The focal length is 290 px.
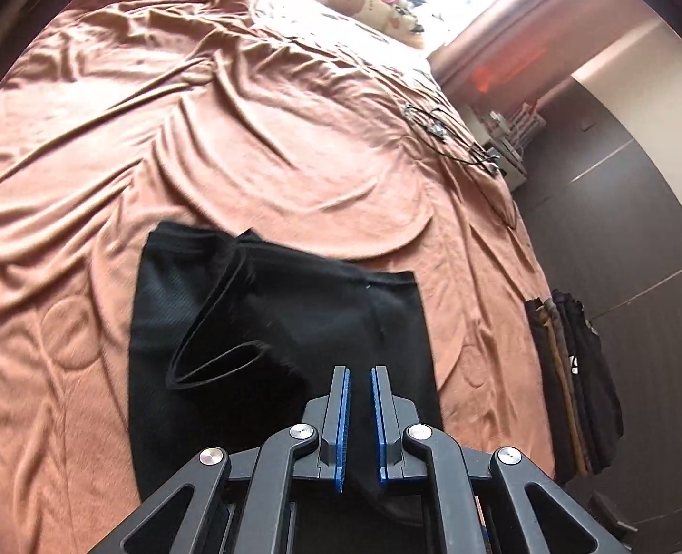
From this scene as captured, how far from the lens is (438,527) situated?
0.129 feet

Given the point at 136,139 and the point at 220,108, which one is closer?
the point at 136,139

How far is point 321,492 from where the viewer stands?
2.37 inches

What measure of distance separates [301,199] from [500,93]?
158.2 cm

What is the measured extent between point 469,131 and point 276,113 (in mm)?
580

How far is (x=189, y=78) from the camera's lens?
290 mm

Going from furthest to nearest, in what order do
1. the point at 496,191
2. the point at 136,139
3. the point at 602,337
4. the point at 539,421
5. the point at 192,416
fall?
the point at 602,337 → the point at 496,191 → the point at 539,421 → the point at 136,139 → the point at 192,416

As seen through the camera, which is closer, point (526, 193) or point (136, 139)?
point (136, 139)

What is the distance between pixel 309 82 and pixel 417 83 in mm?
498

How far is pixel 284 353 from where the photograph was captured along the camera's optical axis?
0.630 feet

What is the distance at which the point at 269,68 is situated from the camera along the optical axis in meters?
0.36

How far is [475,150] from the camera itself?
59.6 cm

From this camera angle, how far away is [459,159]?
53.2 centimetres

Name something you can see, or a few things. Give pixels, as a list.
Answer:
- black mesh garment (306, 311)

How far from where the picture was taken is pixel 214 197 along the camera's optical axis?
24.1cm

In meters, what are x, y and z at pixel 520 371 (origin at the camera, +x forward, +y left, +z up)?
(0.364, -0.272, -0.140)

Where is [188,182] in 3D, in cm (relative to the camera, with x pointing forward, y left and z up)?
(23.0, 13.9, 8.7)

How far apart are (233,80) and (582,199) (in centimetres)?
155.5
